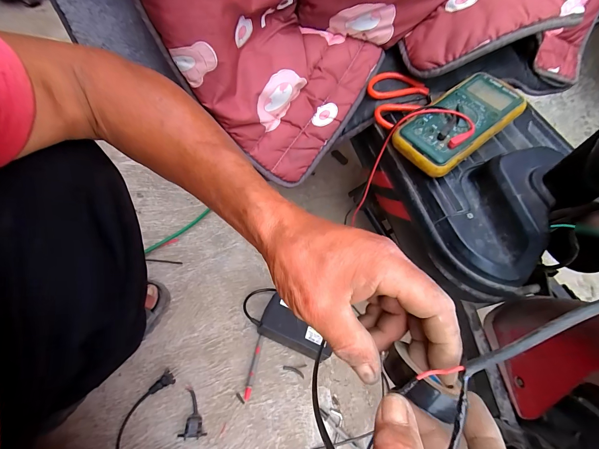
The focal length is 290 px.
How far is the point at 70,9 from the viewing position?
336 millimetres

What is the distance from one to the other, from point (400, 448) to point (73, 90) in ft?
1.083

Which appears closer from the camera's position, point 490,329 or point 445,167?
point 445,167

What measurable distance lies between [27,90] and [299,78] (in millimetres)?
330

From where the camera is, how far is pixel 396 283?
0.560 ft

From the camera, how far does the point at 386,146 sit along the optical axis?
45.7cm

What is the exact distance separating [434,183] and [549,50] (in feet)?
1.532

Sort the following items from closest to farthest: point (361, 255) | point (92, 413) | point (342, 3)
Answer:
point (361, 255), point (342, 3), point (92, 413)

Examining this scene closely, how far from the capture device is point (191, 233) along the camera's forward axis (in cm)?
68.1

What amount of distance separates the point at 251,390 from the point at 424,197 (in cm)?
45.8

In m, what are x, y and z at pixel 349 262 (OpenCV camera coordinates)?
(0.030, 0.023, 0.177)

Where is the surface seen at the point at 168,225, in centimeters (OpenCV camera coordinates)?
(-30.6, 0.2, 68.0)

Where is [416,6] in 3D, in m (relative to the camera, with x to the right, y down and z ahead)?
(0.169, -0.315, 0.422)

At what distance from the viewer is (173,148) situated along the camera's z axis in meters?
0.238

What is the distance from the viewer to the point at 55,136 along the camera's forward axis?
0.738ft

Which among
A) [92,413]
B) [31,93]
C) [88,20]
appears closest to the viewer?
[31,93]

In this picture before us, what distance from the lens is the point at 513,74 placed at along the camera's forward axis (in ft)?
1.707

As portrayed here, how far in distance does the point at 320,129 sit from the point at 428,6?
0.753 ft

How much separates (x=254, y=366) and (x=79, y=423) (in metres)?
0.296

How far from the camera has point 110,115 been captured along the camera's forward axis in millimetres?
245

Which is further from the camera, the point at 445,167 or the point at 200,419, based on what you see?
the point at 200,419

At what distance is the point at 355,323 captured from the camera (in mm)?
182

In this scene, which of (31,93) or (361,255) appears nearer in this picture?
(361,255)
